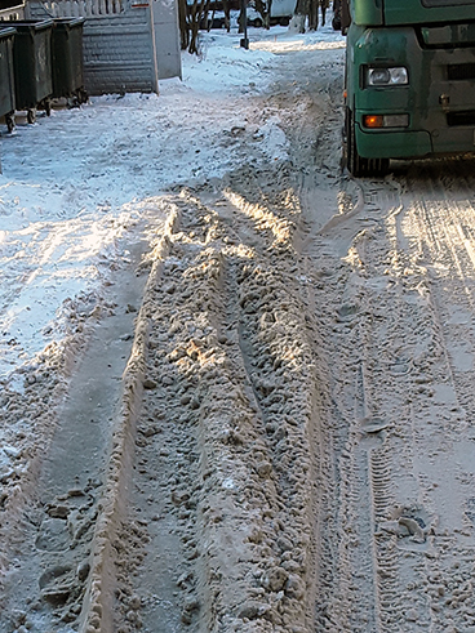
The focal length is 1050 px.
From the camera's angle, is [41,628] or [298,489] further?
[298,489]

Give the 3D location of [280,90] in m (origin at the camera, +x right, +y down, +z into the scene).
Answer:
(0.79, -4.11, 20.25)

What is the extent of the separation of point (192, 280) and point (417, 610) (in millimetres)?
3871

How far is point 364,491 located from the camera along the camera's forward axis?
4.30 m

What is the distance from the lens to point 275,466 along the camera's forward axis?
448 centimetres

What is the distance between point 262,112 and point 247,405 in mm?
12200

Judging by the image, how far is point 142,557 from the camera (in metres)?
3.82

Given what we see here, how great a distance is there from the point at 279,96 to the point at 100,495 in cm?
1569

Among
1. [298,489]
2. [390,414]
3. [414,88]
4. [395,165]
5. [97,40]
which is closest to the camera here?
[298,489]

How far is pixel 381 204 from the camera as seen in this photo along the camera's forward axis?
9423mm

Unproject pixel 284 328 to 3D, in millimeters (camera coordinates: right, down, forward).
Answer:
(267, 74, 6036)

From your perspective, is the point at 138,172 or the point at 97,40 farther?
the point at 97,40

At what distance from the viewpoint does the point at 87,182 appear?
11.3m

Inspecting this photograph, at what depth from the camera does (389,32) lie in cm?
941

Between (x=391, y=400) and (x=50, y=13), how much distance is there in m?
16.7

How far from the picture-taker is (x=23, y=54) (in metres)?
15.3

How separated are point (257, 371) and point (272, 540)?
1.77m

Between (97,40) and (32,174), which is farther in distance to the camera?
(97,40)

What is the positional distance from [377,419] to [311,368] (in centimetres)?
62

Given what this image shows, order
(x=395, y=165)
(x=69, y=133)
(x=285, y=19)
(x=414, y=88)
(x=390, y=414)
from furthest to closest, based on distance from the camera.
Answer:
1. (x=285, y=19)
2. (x=69, y=133)
3. (x=395, y=165)
4. (x=414, y=88)
5. (x=390, y=414)

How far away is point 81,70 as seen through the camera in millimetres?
18963

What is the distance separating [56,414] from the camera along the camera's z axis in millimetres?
5019

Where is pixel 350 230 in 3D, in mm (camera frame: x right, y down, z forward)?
(893, -666, 8543)
